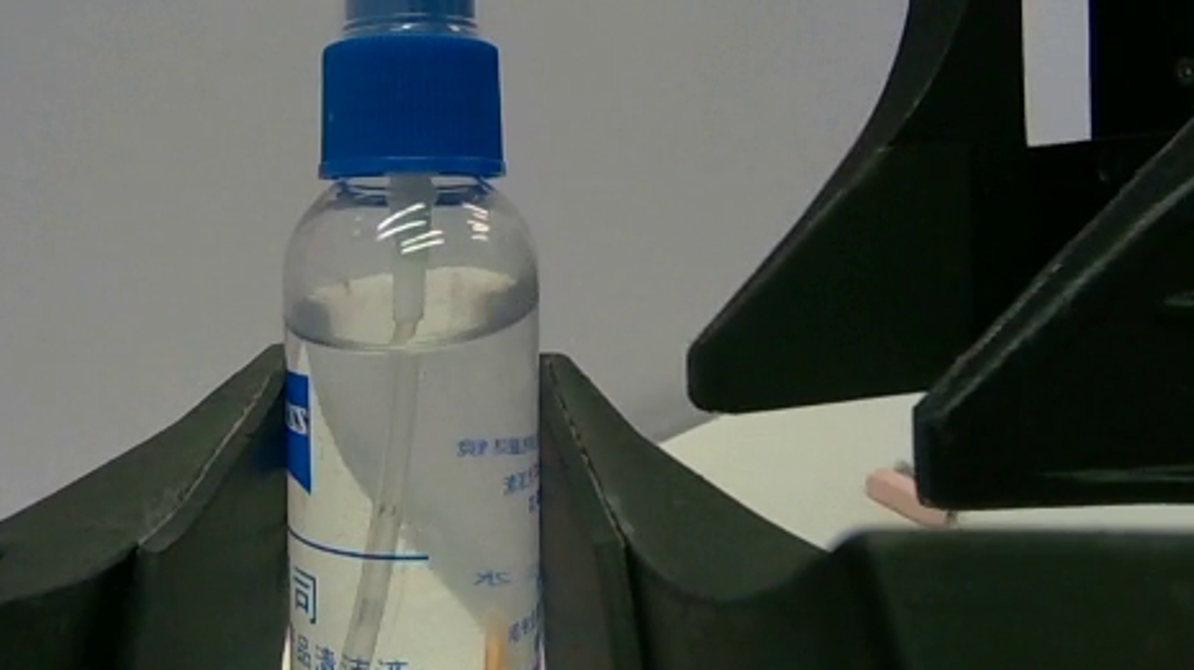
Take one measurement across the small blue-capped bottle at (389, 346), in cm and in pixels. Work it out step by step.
Physical span ≈ 2.9 cm
Opposite edges: (286, 347), (535, 345)
Span in pixels = √((535 − 286)² + (347 − 345)²) = 249 px
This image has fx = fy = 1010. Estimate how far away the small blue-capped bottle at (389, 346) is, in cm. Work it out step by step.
Distance = focal length × physical span ÷ span in pixels = 1010 × 2.9 ÷ 249 = 11.8 cm
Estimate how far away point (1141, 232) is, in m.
0.120
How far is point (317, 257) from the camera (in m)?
0.114
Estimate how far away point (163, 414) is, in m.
0.620
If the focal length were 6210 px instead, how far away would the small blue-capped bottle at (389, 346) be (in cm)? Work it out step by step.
Distance = focal length × physical span ÷ span in pixels = 6210 × 2.9 ÷ 249 = 72.3 cm
